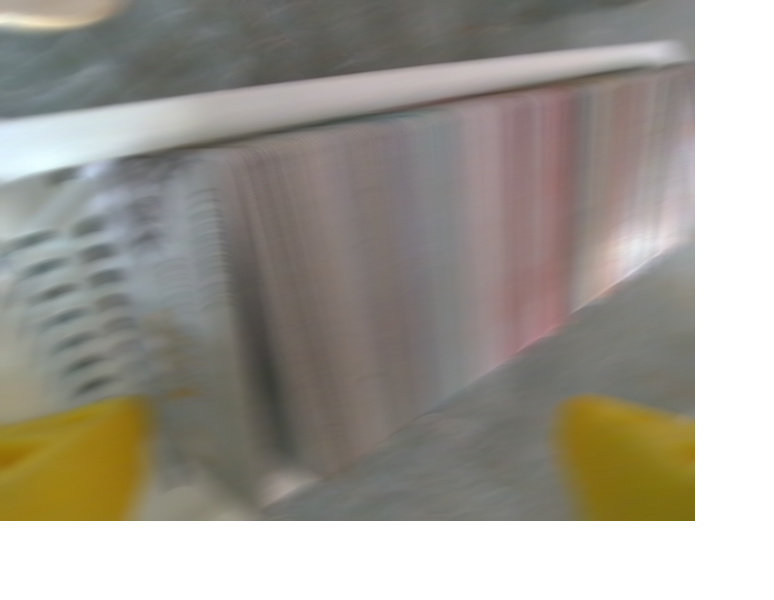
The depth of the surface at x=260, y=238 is 7.9 centimeters.
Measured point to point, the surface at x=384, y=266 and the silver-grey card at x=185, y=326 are 4.6 centimeters apart.
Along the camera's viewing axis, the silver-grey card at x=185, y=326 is 9.2 centimeters out.
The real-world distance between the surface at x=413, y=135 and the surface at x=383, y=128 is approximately 0.8 centimeters.
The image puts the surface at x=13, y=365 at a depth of 10.2 centimeters.
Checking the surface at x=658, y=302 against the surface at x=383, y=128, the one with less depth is the surface at x=383, y=128.
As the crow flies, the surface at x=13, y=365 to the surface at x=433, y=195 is 11.0 centimeters.
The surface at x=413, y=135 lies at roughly 9.5 centimeters from the camera.
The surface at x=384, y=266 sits 9.9 centimeters from the camera.
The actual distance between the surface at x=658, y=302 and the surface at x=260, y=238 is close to 42.3 centimeters.
